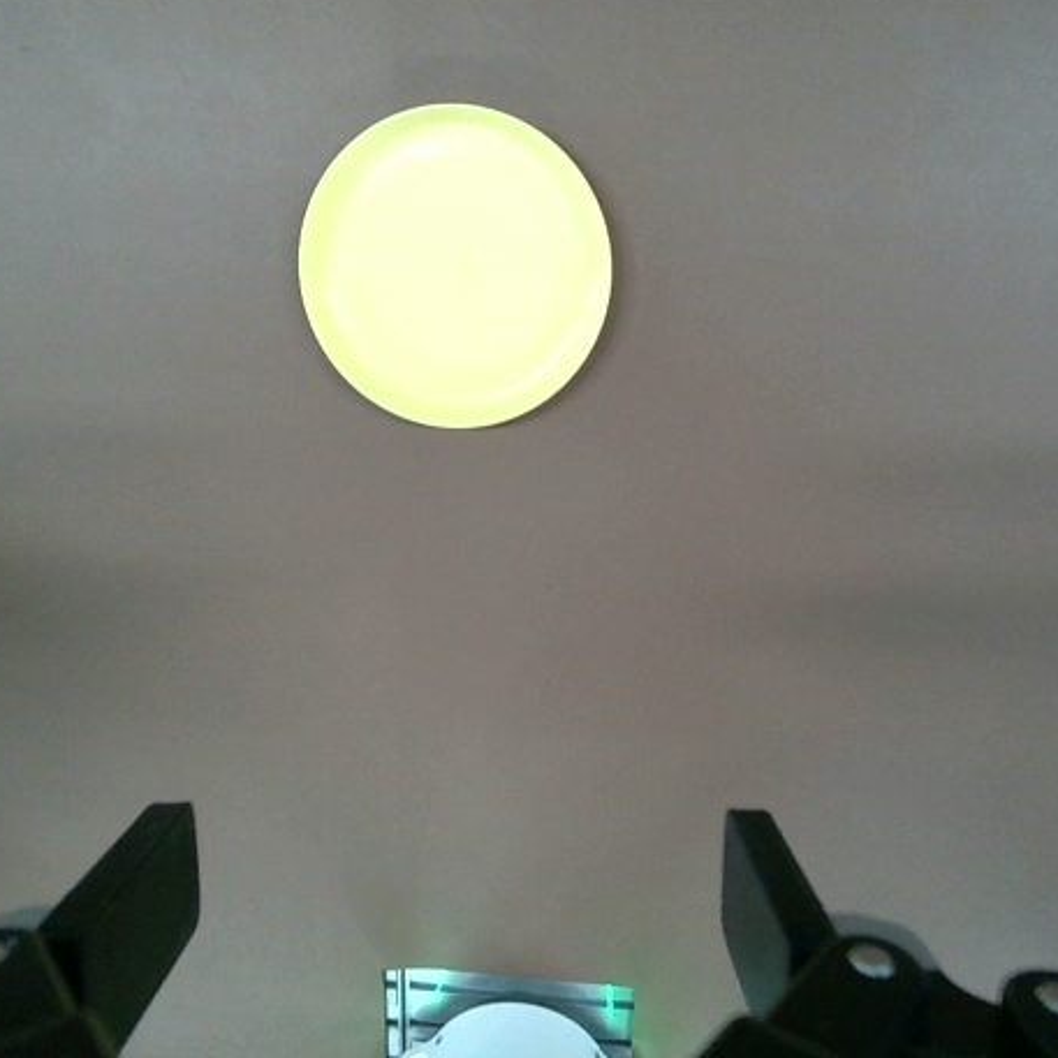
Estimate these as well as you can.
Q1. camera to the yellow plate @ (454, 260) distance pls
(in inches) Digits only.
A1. 21.1

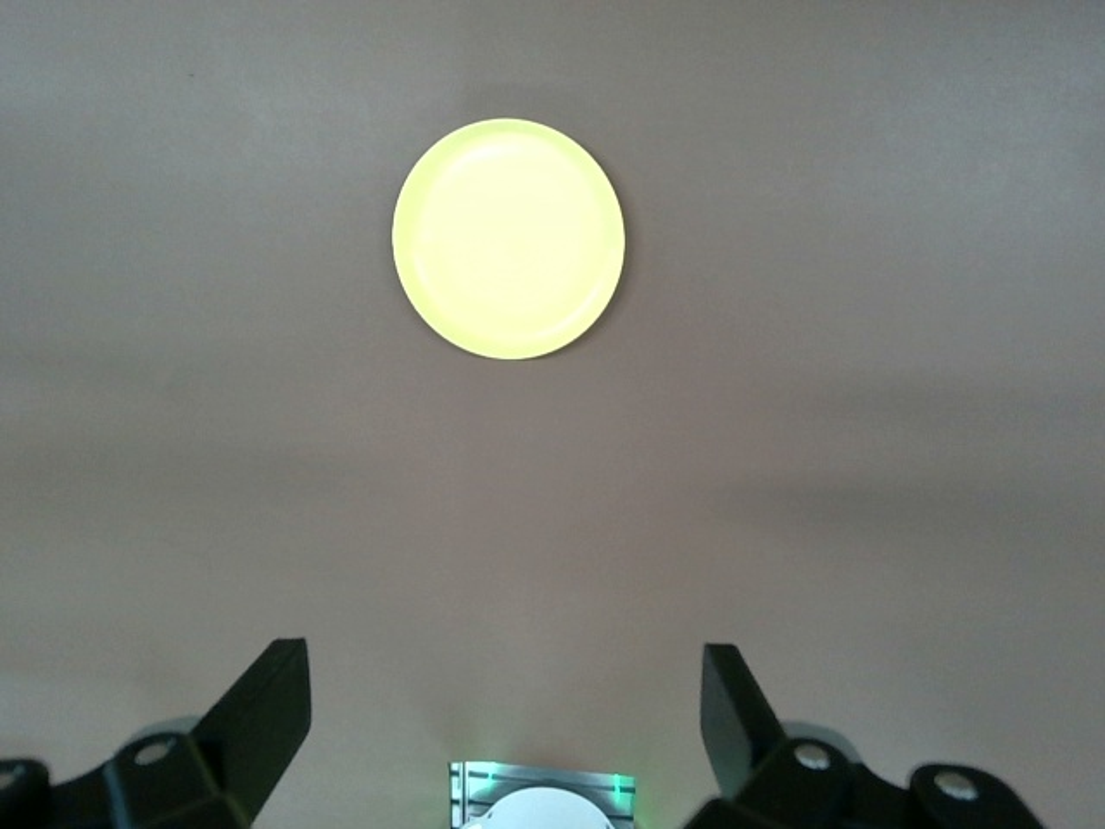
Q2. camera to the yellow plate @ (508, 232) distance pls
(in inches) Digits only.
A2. 21.3

